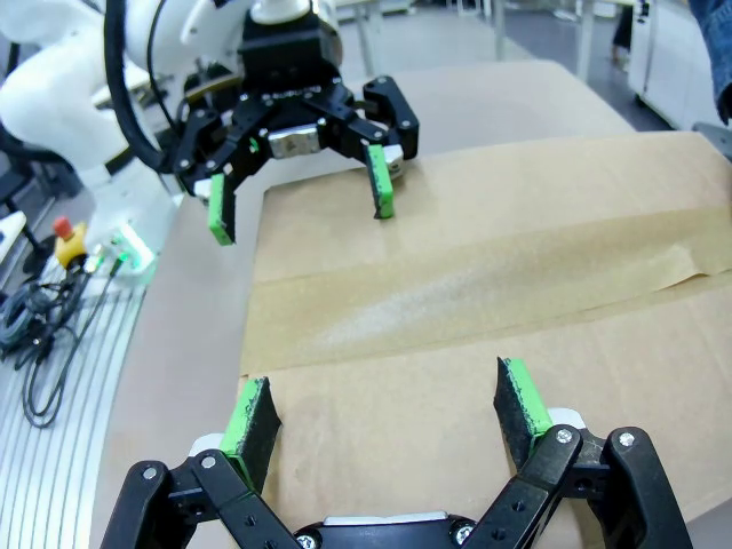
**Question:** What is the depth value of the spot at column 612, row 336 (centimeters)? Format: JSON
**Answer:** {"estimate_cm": 14.9}

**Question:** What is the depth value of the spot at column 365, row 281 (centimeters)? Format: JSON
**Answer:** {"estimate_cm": 19.3}

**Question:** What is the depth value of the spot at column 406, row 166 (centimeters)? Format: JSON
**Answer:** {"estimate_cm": 26.0}

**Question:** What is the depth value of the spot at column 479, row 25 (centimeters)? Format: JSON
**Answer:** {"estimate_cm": 317.6}

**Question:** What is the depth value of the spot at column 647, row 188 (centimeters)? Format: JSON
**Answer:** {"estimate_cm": 20.7}

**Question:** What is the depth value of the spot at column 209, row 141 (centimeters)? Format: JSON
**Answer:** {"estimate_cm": 24.2}

